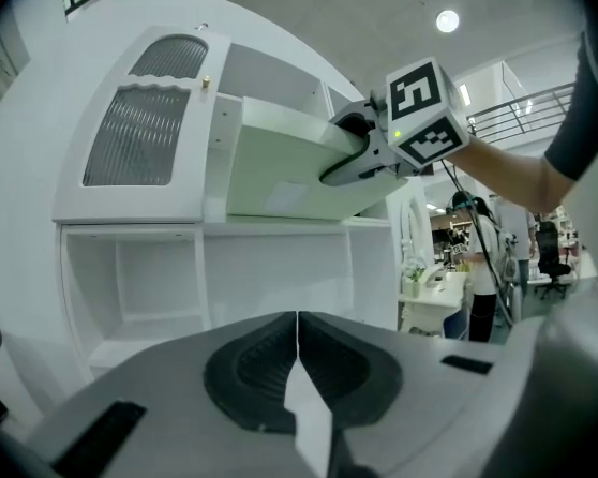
the slab at (x=282, y=164) camera distance	0.188 m
the surface at (x=289, y=191)–the slab at (x=282, y=164) distance	0.067 m
farther one between the surface at (x=221, y=188) and the surface at (x=313, y=275)	the surface at (x=313, y=275)
distant one of the surface at (x=304, y=269), the surface at (x=289, y=191)	the surface at (x=304, y=269)
the surface at (x=226, y=92) depth	0.512 m
the surface at (x=397, y=243) observed depth	1.212 m
